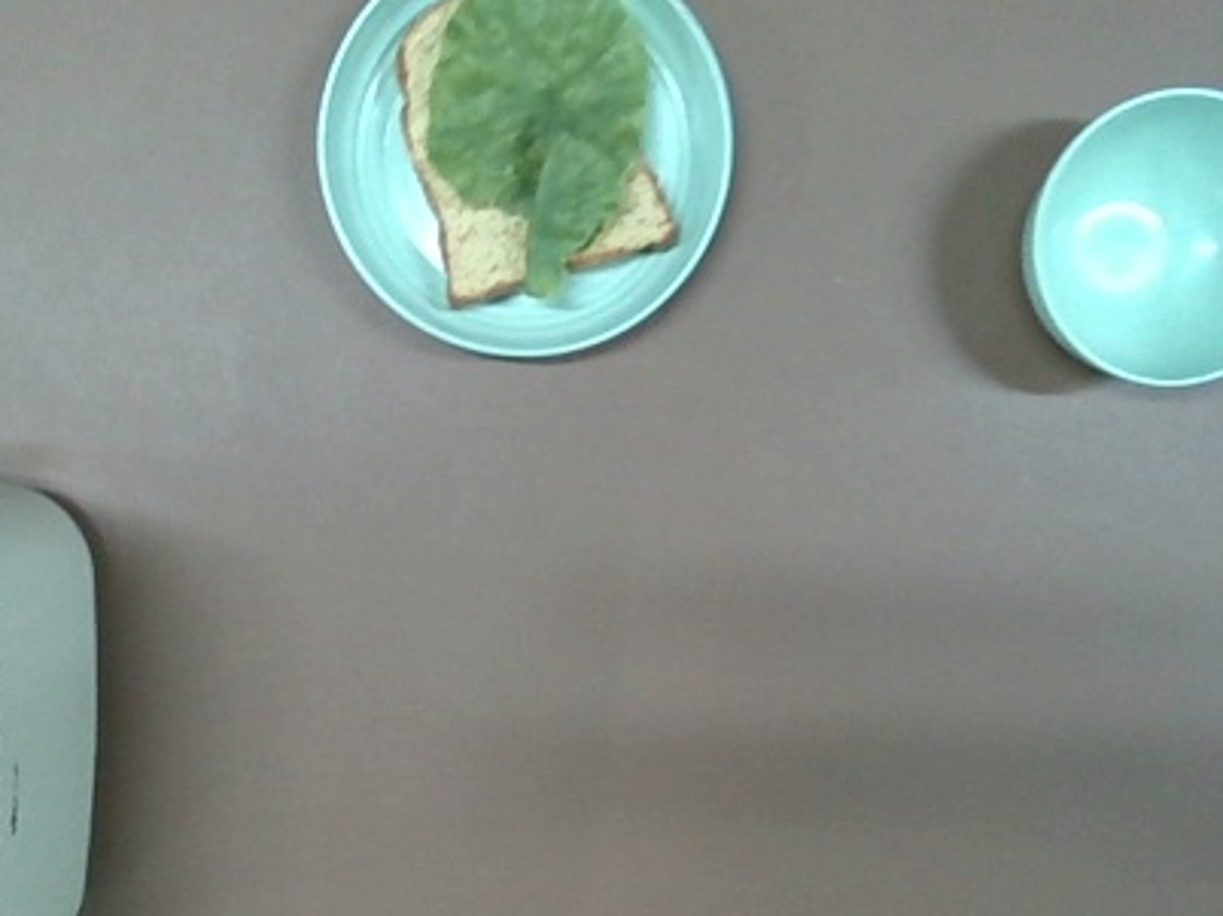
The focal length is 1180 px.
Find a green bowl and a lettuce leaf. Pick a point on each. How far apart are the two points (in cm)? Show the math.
Green bowl: at (1178, 211), depth ≈ 57.8 cm
Lettuce leaf: at (543, 59), depth ≈ 55.6 cm
Offset across the image ≈ 32.2 cm
Depth offset = 57.8 − 55.6 = 2.2 cm
Straight-line distance = √(offset across the image² + depth offset²) = √(32.2² + 2.2²) = 32.3 cm
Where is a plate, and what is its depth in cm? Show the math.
Location: (381, 211)
Edge pixels: (317, 143), (731, 143)
Size in pixels = 731 − 317 = 414 px
Actual size ≈ 20.0 cm
Distance from the camera = focal length × actual size / size in pixels = 1180 × 20.0 / 414 = 57.0 cm
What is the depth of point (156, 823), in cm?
63.1
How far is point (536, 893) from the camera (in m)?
0.64
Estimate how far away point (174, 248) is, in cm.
59.4
